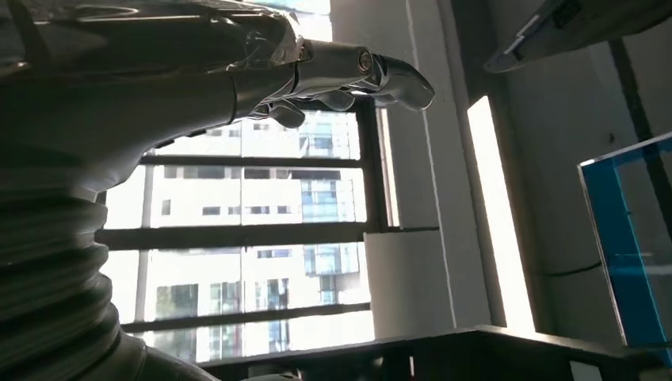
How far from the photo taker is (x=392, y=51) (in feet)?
7.894

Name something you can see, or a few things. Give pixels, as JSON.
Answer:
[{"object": "tall glass windows", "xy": [262, 223]}]

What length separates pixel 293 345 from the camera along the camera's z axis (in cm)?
212.7
